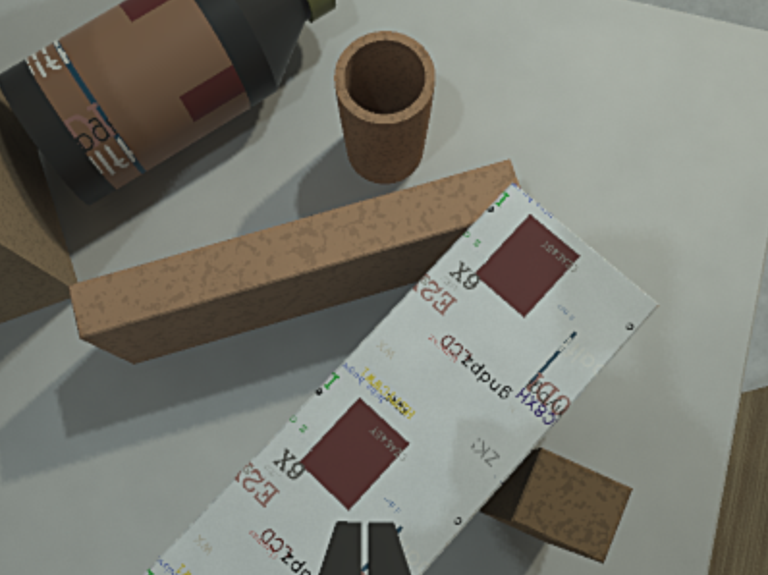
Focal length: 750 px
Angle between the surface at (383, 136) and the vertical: 1 degree
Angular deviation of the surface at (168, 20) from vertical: 86 degrees
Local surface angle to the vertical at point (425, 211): 90 degrees
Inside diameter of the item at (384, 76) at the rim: 34 mm
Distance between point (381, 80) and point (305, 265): 106 mm
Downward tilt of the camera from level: 75 degrees
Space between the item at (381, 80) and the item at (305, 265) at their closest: 28 mm
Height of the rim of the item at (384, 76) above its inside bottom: 63 mm
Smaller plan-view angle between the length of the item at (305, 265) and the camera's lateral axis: 17 degrees
